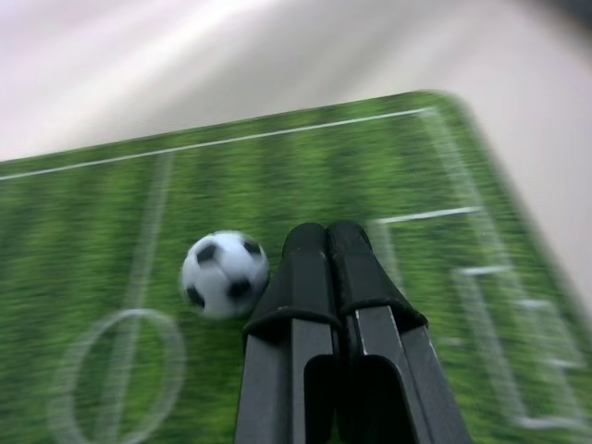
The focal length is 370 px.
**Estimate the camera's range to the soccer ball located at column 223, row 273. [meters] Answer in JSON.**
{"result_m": 0.090}

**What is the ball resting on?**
The green pitch-patterned mat

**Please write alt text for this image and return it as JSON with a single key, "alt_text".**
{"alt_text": "A dark robot gripper beside a small soccer ball on a green mat marked like a football pitch"}

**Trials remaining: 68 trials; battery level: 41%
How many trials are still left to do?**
There are 68 trials remaining.

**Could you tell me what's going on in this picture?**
A dark gripper with two closed fingers reaches over a green mat printed like a football pitch with white lines. A small black-and-white soccer ball sits on the mat just left of the fingertips. The mat lies on a pale surface, and parts of the picture are blurred.

